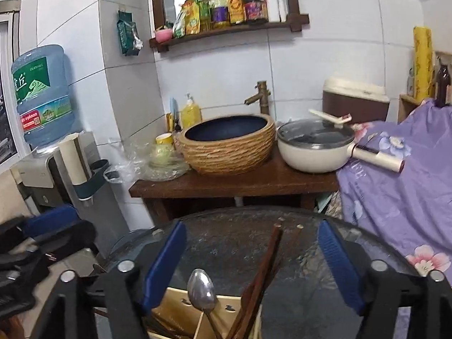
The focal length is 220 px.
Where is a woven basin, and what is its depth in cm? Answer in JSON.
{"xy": [229, 142], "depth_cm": 71.5}
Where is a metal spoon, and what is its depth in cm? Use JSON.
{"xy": [202, 290], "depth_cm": 22.1}
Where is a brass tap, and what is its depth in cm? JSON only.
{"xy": [261, 96], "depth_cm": 96.4}
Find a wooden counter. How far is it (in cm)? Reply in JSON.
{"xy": [234, 186], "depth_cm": 74.3}
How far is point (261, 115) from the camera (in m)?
0.961
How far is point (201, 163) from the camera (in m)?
0.768
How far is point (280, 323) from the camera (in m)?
0.309
